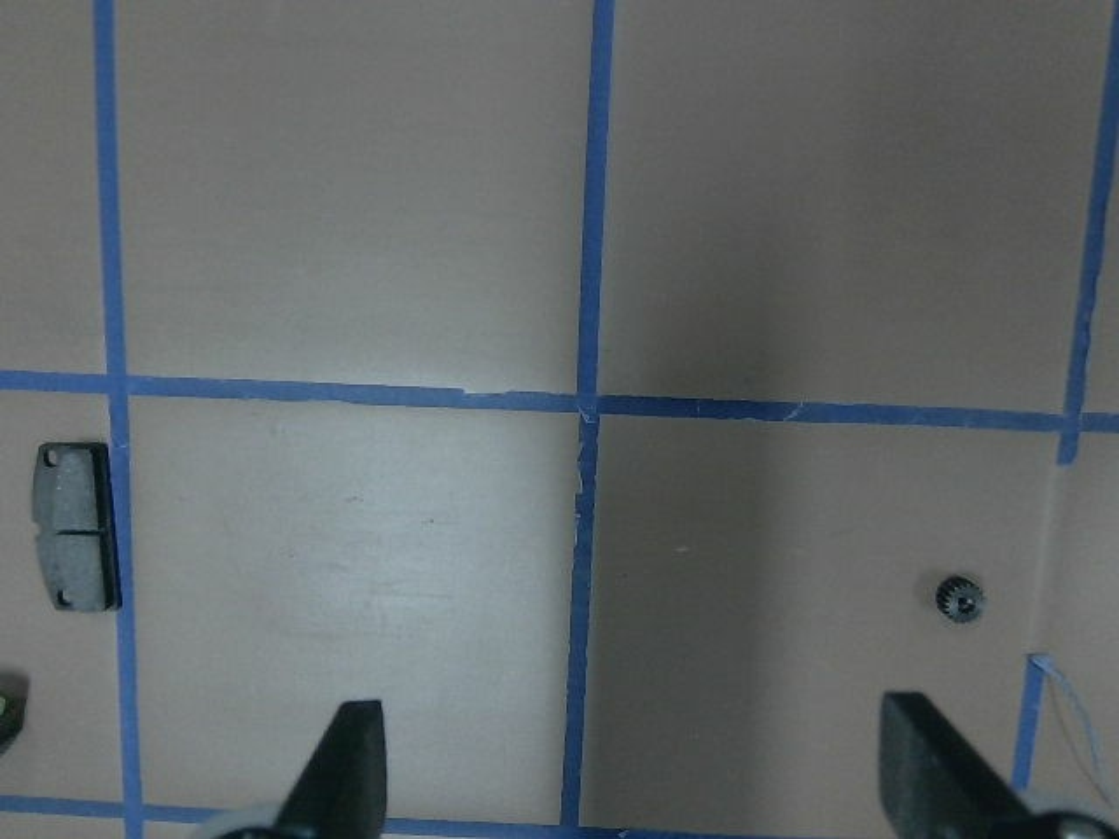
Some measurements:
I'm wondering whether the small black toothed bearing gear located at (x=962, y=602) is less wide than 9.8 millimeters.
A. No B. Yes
A. No

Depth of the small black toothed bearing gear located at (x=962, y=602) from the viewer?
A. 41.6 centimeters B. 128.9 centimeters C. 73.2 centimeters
A. 41.6 centimeters

